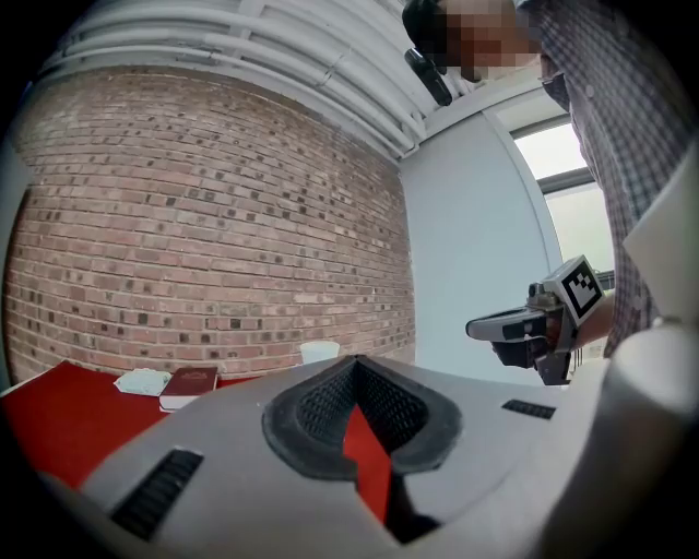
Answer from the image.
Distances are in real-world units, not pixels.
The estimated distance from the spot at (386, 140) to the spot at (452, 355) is 1921mm.
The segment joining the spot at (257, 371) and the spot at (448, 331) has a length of 1298mm.
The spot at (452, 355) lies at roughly 1106mm from the camera.
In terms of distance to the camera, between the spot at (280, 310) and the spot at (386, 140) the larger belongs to the spot at (386, 140).
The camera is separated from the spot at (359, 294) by 1010mm.
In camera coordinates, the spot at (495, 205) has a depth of 943mm.
